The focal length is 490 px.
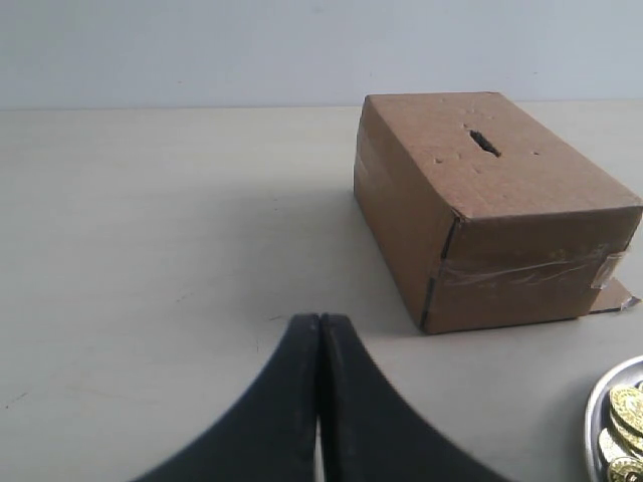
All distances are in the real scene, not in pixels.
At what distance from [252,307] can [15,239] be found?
0.699 feet

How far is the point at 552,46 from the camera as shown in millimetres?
700

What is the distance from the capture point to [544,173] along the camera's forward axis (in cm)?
33.9

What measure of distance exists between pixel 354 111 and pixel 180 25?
0.797 ft

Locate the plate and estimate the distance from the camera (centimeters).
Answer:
[593, 413], 29.4 centimeters

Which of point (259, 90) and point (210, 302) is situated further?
point (259, 90)

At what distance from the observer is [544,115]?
0.703 m

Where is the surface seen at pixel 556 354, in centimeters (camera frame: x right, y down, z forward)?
(16.4, 9.4, 34.6)

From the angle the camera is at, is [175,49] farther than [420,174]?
Yes

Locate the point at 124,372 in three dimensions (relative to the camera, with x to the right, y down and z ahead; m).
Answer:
(-0.123, 0.096, 0.313)

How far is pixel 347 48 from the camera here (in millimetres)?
647

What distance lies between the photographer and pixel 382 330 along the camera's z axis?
1.160 ft

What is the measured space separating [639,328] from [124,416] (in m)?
0.362

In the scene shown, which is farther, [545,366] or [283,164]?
[283,164]

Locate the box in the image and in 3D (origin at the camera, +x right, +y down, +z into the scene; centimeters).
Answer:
(472,202), at (9.3, -1.0, 30.3)

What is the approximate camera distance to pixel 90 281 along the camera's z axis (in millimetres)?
377

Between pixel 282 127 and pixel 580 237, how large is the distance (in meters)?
0.393

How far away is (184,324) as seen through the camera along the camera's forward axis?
348 millimetres

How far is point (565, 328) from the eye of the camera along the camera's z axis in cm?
36.7
